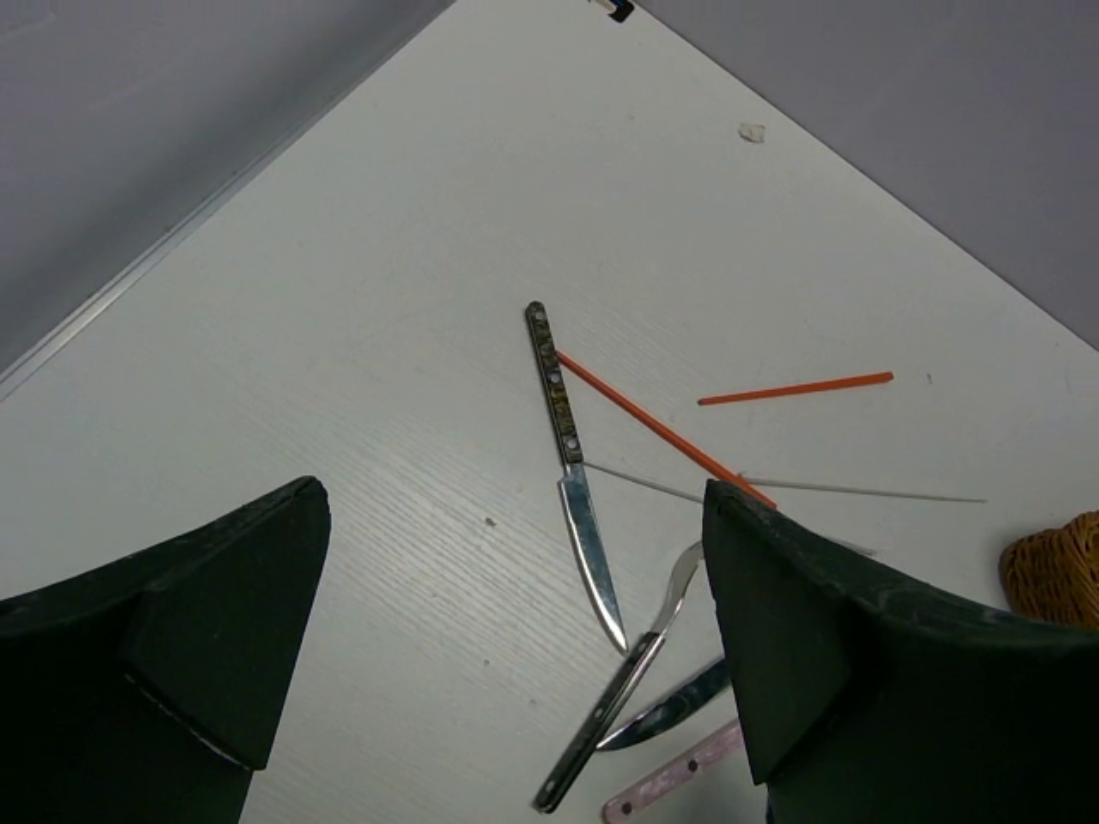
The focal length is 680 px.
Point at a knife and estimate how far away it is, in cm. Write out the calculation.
Position in the image: (574, 490)
Edges: (530, 303), (610, 638)
Apparent size = √((610 - 530)² + (638 - 303)²) = 344 px
Real size ≈ 22.4 cm
Distance = focal length × real size / apparent size = 680 × 22.4 / 344 = 44.3 cm
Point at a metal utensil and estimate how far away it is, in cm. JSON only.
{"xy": [570, 764], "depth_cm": 36.9}
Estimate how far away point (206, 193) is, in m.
0.430
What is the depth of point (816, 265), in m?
0.573
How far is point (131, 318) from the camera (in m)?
0.383
